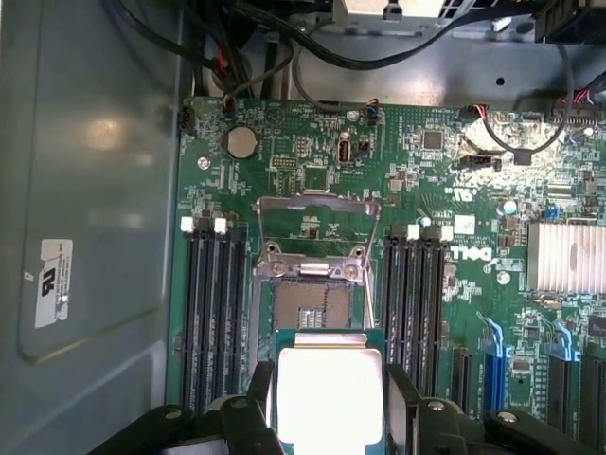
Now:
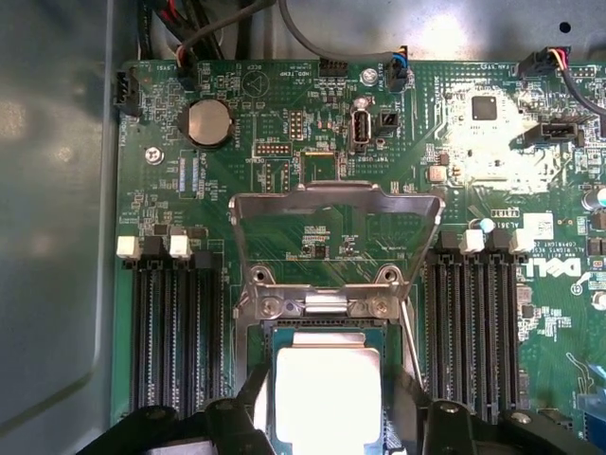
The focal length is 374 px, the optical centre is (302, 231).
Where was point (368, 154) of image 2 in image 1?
[349, 169]
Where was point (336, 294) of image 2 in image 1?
[321, 262]
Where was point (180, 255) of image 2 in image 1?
[220, 231]
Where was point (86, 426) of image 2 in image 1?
[156, 337]
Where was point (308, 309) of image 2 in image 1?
[302, 271]
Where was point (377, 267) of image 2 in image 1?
[350, 246]
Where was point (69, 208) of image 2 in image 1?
[153, 197]
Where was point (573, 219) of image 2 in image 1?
[489, 221]
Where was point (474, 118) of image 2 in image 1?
[425, 146]
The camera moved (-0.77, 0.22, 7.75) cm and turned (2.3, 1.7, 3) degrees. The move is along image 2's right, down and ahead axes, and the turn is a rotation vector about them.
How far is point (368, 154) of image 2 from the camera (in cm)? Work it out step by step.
In image 1: (349, 169)
Lens distortion: small
Without the rotation = (349, 169) rotated by (-2.3, -1.7, -3) degrees = (335, 182)
Disparity in x = 335 − 368 = -33 px
Pixels from centre = 335 − 302 = 33 px
Depth = (focal length × move right − pixels from centre × move ahead) / disparity = (374 × (-0.77) − 33 × 7.75) / (-33) = (-287.98 − 255.75) / (-33) = -543.73 / (-33) = 16.5 cm
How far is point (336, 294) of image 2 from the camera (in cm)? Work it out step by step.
In image 1: (321, 262)
Lens distortion: small
Without the rotation = (321, 262) rotated by (-2.3, -1.7, -3) degrees = (312, 276)
Disparity in x = 312 − 336 = -24 px
Pixels from centre = 312 − 302 = 10 px
Depth = (focal length × move right − pixels from centre × move ahead) / disparity = (374 × (-0.77) − 10 × 7.75) / (-24) = (-287.98 − 77.5) / (-24) = -365.48 / (-24) = 15.2 cm
